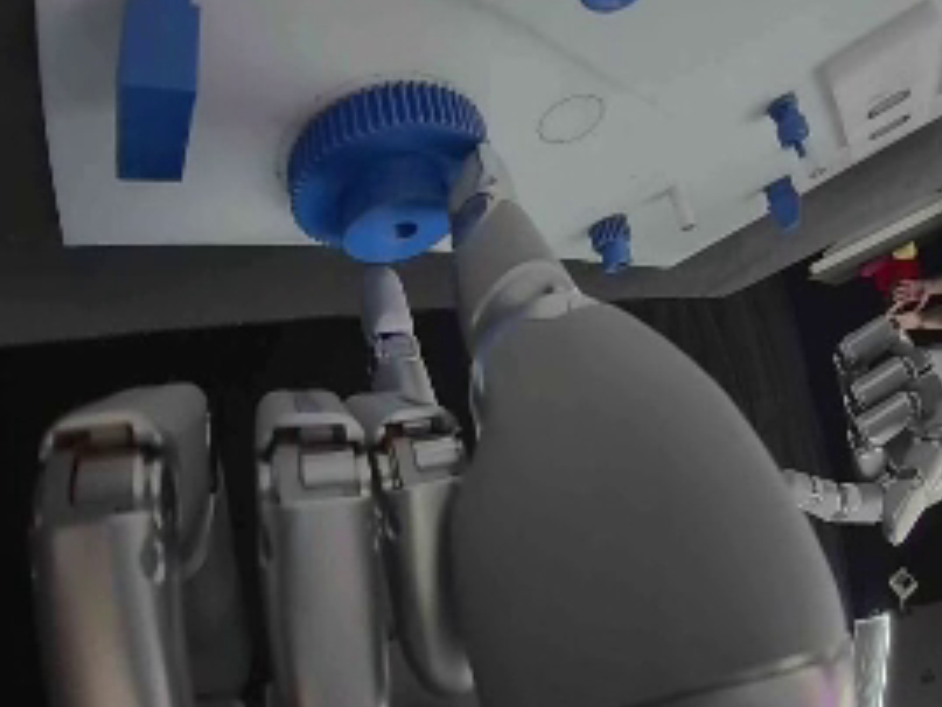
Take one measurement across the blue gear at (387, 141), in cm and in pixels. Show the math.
Physical span ≈ 4.3 cm
Edge pixels: (344, 250), (412, 82)
Span in the image = √((412 − 344)² + (250 − 82)²) = 181 px
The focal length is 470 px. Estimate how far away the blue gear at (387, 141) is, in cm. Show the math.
Depth = focal length × physical span ÷ span in the image = 470 × 4.3 ÷ 181 = 11.2 cm
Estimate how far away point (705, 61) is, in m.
0.119
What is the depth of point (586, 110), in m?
0.142
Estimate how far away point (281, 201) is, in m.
0.135
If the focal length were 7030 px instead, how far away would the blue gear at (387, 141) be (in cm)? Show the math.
Depth = focal length × physical span ÷ span in the image = 7030 × 4.3 ÷ 181 = 167.0 cm
